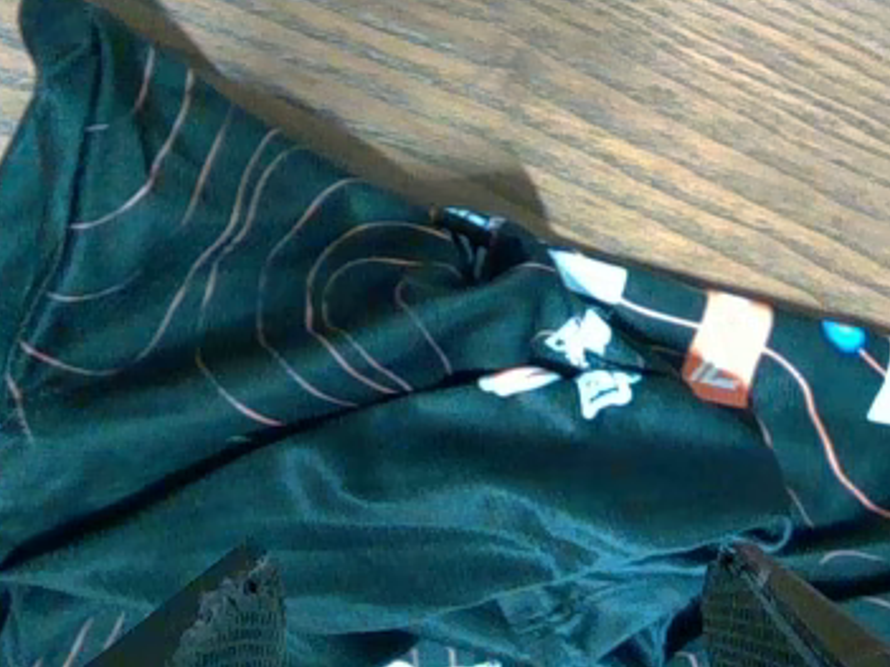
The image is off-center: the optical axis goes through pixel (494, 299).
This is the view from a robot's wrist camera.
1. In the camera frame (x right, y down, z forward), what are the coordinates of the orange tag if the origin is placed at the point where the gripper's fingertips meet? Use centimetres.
(8.1, -2.3, 18.3)
